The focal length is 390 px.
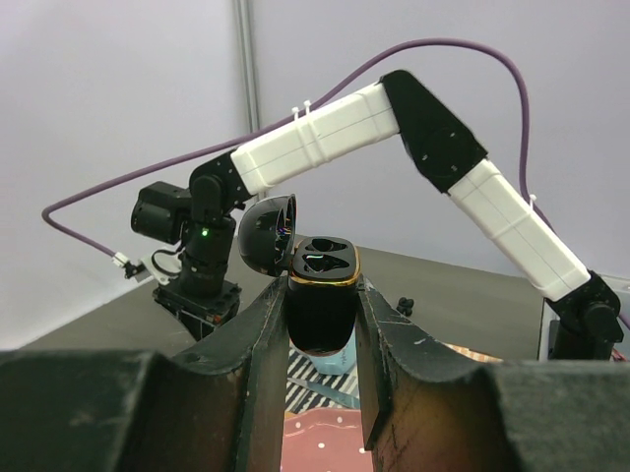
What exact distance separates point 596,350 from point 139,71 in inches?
34.07

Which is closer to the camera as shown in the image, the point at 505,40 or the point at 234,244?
the point at 505,40

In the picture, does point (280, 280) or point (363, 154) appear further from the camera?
point (363, 154)

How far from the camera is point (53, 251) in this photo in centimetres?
65.6

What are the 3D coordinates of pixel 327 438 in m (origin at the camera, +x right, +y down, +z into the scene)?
(0.008, 0.221, 0.418)

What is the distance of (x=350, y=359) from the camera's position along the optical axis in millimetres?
512

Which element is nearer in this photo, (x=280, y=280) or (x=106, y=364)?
(x=106, y=364)

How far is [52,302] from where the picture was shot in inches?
26.26

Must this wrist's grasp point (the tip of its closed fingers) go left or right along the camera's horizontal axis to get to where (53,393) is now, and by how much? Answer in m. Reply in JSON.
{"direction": "left", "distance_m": 0.024}

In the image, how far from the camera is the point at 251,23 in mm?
925

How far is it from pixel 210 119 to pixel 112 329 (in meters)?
0.517

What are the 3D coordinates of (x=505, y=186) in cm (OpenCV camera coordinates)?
(19.0, -5.2, 39.2)

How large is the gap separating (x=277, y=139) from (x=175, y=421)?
384 mm

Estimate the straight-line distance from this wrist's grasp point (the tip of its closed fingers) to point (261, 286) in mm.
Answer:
621

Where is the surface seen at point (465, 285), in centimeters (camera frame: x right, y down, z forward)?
(27.6, 9.4, 73.1)

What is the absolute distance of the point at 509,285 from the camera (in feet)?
2.379

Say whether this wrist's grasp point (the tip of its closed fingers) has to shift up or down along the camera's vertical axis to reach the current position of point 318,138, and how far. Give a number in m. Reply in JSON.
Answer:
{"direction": "up", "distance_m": 0.122}

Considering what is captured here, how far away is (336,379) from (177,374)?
503 millimetres

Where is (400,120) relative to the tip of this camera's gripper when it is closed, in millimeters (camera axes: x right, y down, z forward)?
(77, -132, 225)

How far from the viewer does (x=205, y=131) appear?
90.0 centimetres

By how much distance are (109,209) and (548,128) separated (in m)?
0.833

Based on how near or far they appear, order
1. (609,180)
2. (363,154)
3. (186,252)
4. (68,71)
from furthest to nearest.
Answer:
(363,154) → (609,180) → (68,71) → (186,252)

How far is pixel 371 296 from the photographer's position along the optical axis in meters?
0.118

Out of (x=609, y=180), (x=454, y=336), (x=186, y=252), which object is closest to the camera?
(x=186, y=252)

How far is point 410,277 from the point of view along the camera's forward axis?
767 mm

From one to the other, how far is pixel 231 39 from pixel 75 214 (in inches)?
21.50

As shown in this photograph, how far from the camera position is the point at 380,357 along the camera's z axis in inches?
3.14
